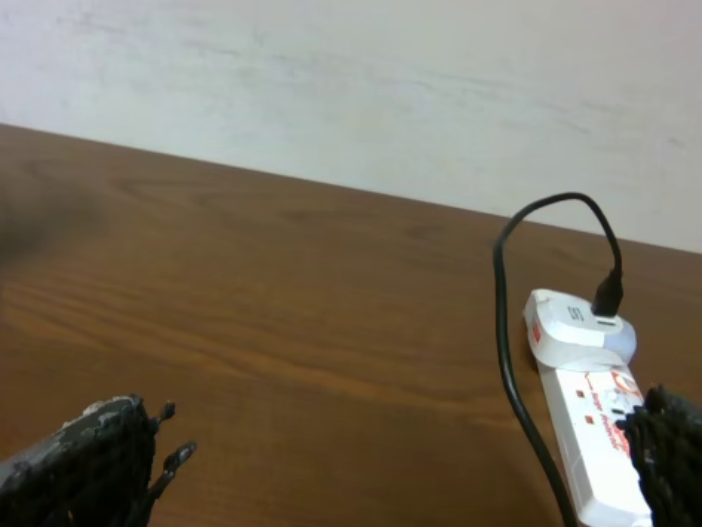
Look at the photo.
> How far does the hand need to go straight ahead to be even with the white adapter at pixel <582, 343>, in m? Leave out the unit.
0.22
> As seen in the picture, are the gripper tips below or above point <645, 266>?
below
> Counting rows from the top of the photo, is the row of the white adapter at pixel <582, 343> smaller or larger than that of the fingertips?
smaller
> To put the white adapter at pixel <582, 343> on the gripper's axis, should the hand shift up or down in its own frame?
down
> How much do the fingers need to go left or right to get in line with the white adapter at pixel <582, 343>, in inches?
right by 6
